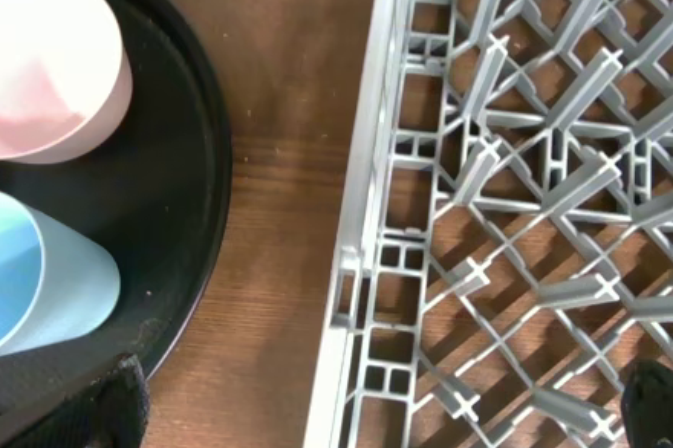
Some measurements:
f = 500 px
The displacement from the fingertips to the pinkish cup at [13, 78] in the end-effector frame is 24.2 centimetres to the left, 1.0 centimetres up and 25.3 centimetres forward.
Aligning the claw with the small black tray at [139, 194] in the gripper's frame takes 15.1 centimetres to the left and 5.5 centimetres down.
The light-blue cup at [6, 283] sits 26.9 centimetres from the camera.
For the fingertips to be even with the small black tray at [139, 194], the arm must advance 21.2 centimetres.
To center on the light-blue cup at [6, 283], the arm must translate left.
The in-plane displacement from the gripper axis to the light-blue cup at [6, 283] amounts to 20.4 centimetres to the left and 8.2 centimetres down.
